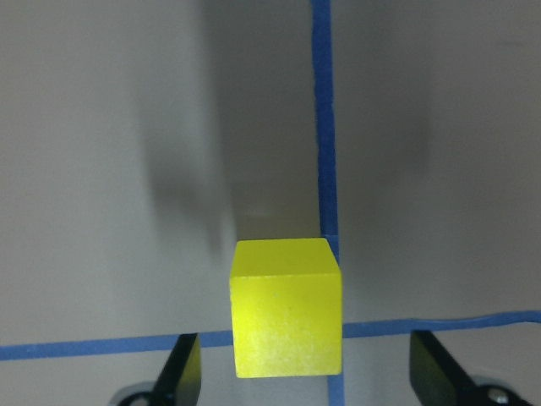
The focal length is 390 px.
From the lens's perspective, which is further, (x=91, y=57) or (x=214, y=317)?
(x=214, y=317)

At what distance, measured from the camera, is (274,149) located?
0.21 meters

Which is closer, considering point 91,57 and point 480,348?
point 91,57

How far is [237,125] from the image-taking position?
0.20m

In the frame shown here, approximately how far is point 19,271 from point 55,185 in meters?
0.06

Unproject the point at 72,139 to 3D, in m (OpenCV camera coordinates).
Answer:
(-0.105, -0.034, 0.205)

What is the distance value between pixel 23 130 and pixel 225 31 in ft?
0.38

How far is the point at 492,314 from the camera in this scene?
232 mm

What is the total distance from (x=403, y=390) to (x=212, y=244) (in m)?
0.15

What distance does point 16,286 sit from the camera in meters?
0.22

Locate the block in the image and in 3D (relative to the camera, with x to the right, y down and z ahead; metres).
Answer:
[288,316], at (0.007, 0.050, 0.176)

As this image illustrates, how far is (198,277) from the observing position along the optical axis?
0.22m

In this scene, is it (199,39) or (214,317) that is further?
(214,317)

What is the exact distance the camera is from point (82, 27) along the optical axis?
0.19 m

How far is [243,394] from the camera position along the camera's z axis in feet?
0.80

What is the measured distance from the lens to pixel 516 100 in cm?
20.2

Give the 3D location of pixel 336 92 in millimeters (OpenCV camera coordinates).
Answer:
(32, -57, 200)
